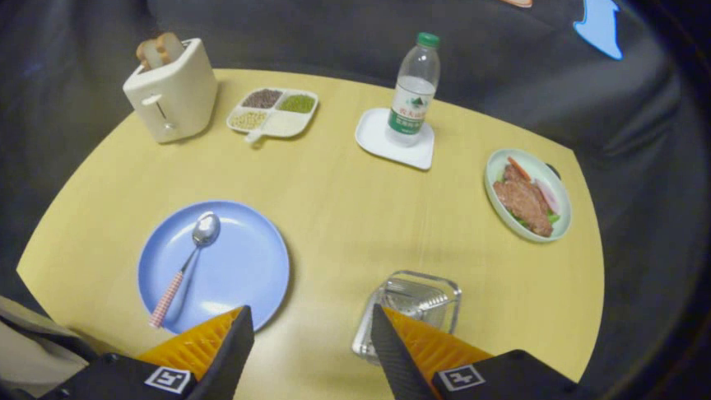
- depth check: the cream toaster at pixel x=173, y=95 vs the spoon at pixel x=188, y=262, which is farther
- the cream toaster
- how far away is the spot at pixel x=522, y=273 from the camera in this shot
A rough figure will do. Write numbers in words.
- thirty-three centimetres
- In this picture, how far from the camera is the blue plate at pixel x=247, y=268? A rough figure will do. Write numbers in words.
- thirty-one centimetres
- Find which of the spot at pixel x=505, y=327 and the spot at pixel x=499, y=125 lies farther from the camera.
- the spot at pixel x=499, y=125
